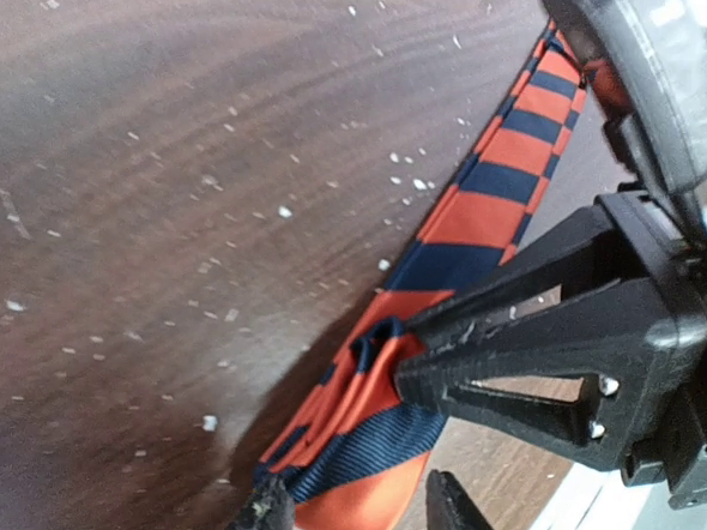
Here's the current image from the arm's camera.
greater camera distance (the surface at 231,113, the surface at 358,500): The surface at 231,113.
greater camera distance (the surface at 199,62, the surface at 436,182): The surface at 436,182.
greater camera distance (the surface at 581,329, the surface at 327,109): The surface at 327,109.
